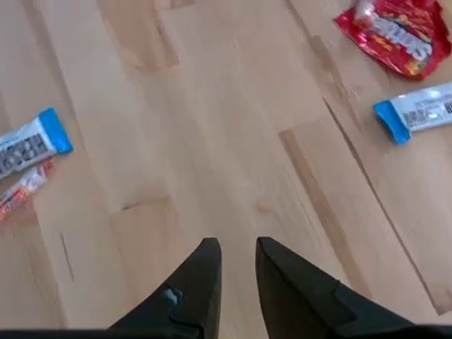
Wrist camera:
If the photo is rotated 90 degrees clockwise, which ends up farther left: the pinkish stick @ (1,204) or the red packet @ (395,31)?
[A] the red packet [B] the pinkish stick
B

Cutting a strip off one side of this photo to lose the red packet @ (395,31) but keep the pinkish stick @ (1,204), which side should I cut, left or right?
[A] right [B] left
A

If an outpainting tool extended the scene outward past the pinkish stick @ (1,204), away from the red packet @ (395,31), which border would grow, left or right?
[A] left [B] right
A

